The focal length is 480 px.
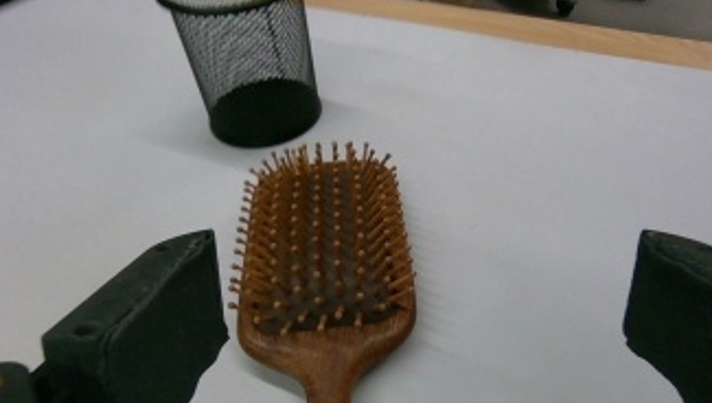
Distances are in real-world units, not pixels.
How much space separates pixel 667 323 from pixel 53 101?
1.497 feet

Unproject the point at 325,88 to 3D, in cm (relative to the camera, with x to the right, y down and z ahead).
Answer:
(-2.4, -8.9, 38.4)

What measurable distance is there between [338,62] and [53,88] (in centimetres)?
24.5

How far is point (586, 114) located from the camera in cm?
32.6

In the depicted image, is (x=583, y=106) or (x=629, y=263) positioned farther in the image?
(x=583, y=106)

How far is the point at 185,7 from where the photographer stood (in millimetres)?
269

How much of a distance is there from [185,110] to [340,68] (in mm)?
129

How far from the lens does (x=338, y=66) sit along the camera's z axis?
1.335 feet

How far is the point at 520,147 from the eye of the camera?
0.307 m

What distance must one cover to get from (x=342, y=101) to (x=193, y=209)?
0.140 meters

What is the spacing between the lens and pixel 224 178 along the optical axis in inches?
12.38

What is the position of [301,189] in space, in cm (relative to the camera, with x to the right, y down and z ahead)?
(-2.9, -0.6, 25.9)

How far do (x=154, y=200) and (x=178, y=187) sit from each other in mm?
17

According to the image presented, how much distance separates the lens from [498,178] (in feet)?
0.947

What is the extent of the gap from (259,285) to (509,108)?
224mm

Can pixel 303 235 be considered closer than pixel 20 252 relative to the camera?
Yes

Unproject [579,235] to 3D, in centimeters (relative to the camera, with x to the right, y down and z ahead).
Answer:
(12.1, 1.8, 25.0)

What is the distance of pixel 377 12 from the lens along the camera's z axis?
514mm

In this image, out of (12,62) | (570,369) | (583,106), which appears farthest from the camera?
(12,62)

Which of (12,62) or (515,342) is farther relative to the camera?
(12,62)

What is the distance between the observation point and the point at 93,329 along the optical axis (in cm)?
6.4

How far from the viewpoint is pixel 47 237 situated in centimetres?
28.9

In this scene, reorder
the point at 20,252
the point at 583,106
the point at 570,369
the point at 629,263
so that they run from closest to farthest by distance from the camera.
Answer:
the point at 570,369 → the point at 629,263 → the point at 20,252 → the point at 583,106
